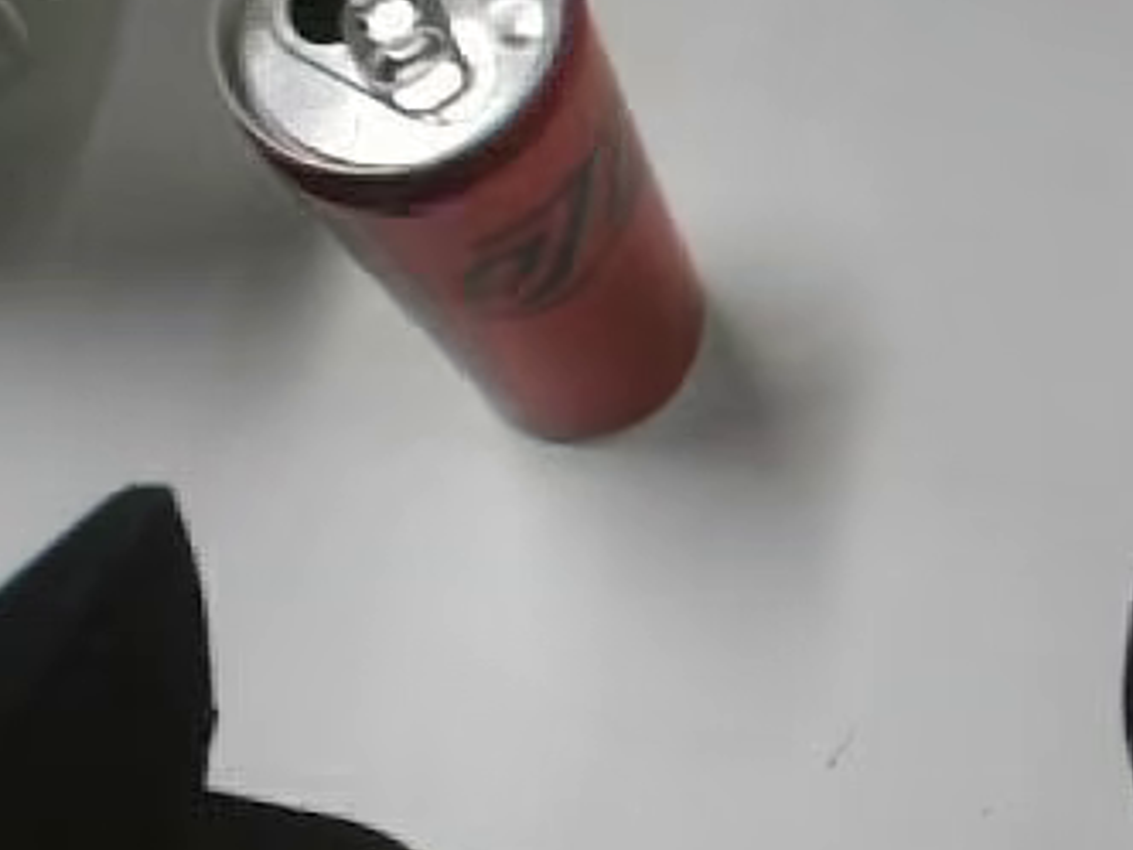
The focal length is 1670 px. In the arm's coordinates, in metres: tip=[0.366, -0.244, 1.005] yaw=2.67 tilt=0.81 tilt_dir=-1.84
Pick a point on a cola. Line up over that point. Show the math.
Cola: pixel (496, 155)
Going straight down, the gripper lands at: (899, 803)
Offset right in the picture ≈ -0.049 m
Offset up in the picture ≈ 0.093 m
Picture right, in the arm's axes = (cos(yaw), sin(yaw)) = (cos(2.67), sin(2.67)) = (-0.891, 0.454)
Picture up, in the arm's axes = (-sin(yaw), cos(yaw)) = (-0.454, -0.891)
Move = offset right * picture right + offset up * picture up = -0.049 * (-0.891, 0.454) + 0.093 * (-0.454, -0.891) = (0.001, -0.105) m
Target = tip + move = (0.366, -0.244) + (0.001, -0.105) = (0.367, -0.349) m
Length of the move = sqrt(0.001^2 + (-0.105)^2) = 0.105 m
Already lined up (within 0.02 m)? 0.105 >= 0.02, so no
